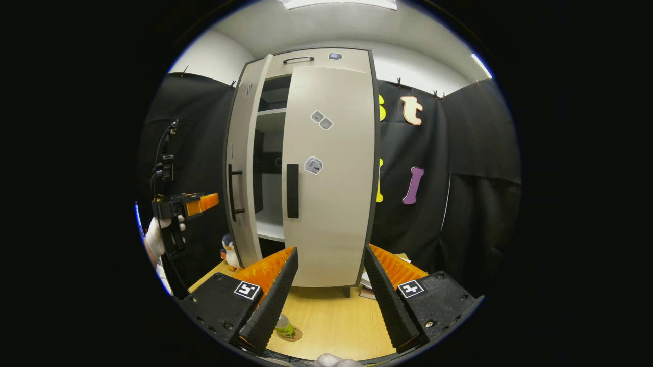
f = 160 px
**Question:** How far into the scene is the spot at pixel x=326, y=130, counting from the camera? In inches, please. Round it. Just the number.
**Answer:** 14

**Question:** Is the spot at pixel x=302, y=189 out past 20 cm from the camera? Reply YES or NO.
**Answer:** YES

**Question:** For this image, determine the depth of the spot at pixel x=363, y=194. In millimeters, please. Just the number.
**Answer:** 391

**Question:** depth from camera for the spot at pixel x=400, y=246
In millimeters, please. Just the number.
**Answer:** 1045

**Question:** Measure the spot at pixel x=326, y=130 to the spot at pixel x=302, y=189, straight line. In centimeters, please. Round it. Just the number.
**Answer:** 18

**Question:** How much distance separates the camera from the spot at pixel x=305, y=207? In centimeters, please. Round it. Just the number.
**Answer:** 39

